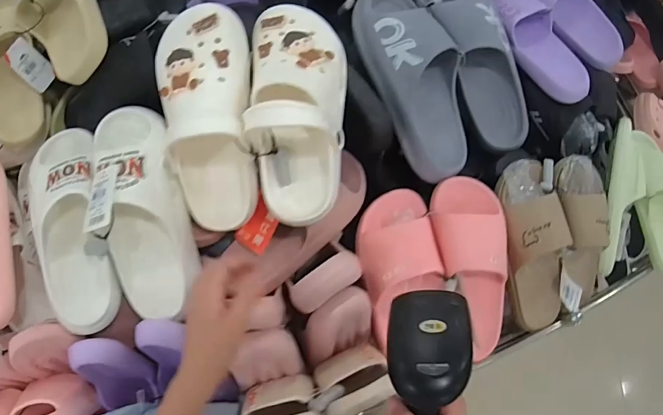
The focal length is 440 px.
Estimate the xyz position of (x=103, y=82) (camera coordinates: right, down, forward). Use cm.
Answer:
(-32.8, -19.4, 57.0)

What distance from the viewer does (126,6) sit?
497 millimetres

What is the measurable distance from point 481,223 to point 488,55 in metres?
0.253

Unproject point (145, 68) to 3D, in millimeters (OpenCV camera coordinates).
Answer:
(-235, -188, 518)

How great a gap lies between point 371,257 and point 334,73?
23.0 cm

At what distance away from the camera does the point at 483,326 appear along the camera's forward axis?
0.534 m

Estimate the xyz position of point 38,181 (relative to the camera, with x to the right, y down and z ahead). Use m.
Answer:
(-0.365, -0.041, 0.465)

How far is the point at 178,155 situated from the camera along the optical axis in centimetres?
47.9

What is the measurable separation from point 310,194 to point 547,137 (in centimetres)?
39.0

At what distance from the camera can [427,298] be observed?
35.1 centimetres

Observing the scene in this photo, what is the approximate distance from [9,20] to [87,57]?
0.519ft

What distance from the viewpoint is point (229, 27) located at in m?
0.454

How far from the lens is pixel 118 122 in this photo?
50.3cm

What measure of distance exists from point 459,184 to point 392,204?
93 mm

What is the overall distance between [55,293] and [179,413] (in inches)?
9.85

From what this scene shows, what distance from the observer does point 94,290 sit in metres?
0.464

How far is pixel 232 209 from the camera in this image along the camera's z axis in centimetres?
50.3

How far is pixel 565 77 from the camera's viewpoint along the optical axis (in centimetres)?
57.6
